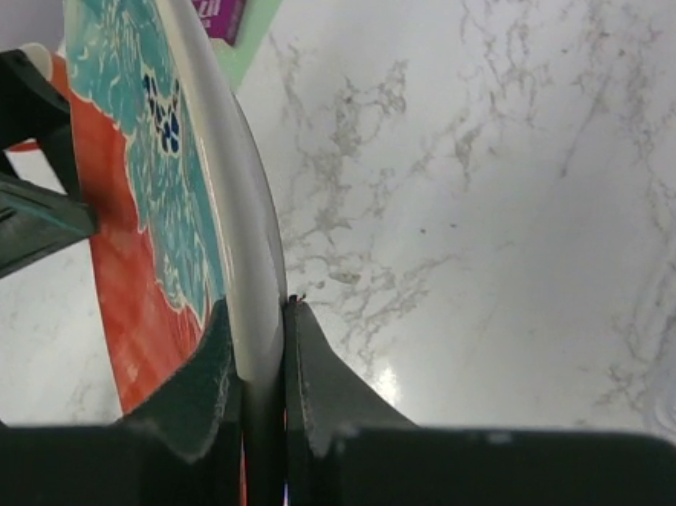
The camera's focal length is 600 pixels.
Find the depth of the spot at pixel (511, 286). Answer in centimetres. 43.2
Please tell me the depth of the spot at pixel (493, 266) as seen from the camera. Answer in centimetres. 44.0
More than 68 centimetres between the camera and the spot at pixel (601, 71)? no
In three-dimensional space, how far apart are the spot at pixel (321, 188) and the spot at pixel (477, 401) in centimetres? 20.6
